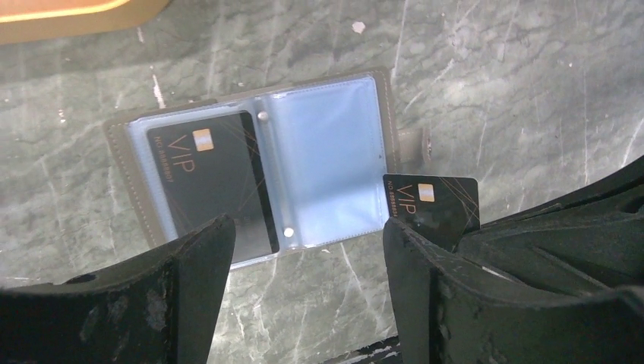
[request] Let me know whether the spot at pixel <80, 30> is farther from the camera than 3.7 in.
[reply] yes
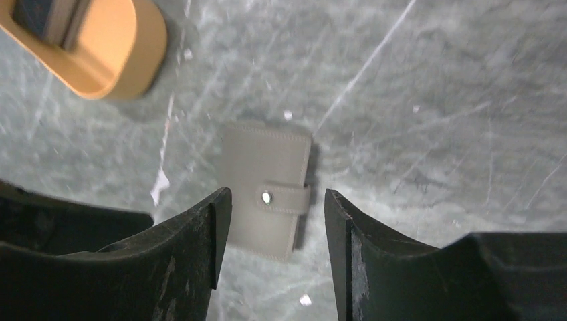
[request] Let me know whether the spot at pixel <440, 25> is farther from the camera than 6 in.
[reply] yes
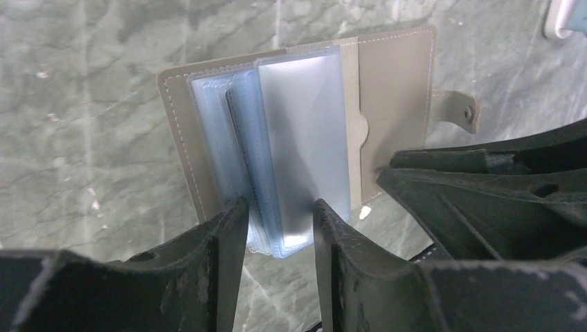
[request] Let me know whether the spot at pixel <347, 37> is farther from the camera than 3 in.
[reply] yes
